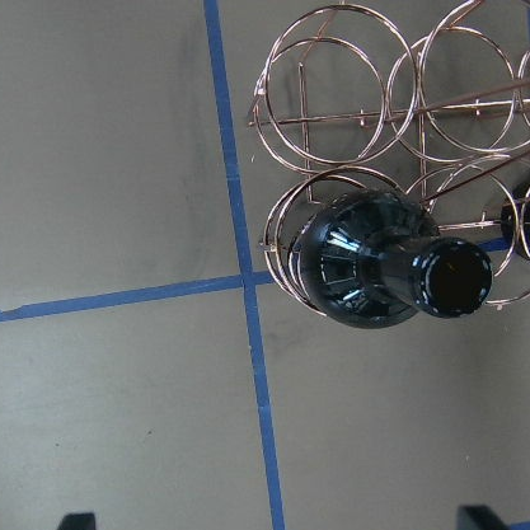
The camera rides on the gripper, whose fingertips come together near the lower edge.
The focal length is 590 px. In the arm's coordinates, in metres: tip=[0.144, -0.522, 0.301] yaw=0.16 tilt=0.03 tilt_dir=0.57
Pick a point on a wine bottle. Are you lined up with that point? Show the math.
Wine bottle: at (374, 263)
Spot straight below the gripper: (235, 349)
Error right in the picture ≈ 0.056 m
Error up in the picture ≈ 0.068 m
Picture right, in the arm's axes = (cos(yaw), sin(yaw)) = (cos(0.16), sin(0.16)) = (0.987, 0.159)
Picture up, in the arm's axes = (-sin(yaw), cos(yaw)) = (-0.159, 0.987)
Move = error right × picture right + error up × picture up = 0.056 × (0.987, 0.159) + 0.068 × (-0.159, 0.987) = (0.044, 0.076) m
Goal = tip + move = (0.144, -0.522) + (0.044, 0.076) = (0.188, -0.446) m
Length of the move = √(0.044² + 0.076²) = 0.088 m
Lined up (within 0.02 m)? 0.088 ≥ 0.02, so no
